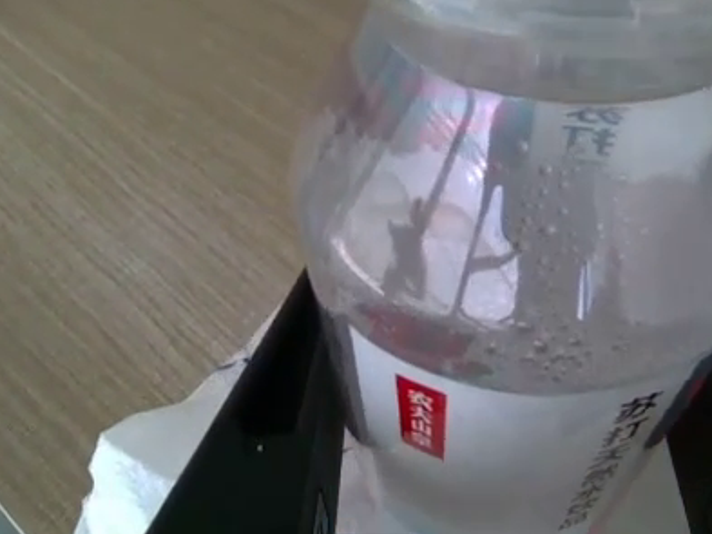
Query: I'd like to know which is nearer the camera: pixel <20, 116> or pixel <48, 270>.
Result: pixel <48, 270>
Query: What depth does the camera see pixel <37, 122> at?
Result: 30.5 centimetres
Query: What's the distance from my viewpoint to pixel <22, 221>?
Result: 27.0 centimetres
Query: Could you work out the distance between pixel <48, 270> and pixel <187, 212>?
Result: 5.8 centimetres
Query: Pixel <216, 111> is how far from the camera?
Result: 30.0 centimetres
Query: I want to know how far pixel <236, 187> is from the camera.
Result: 27.2 centimetres
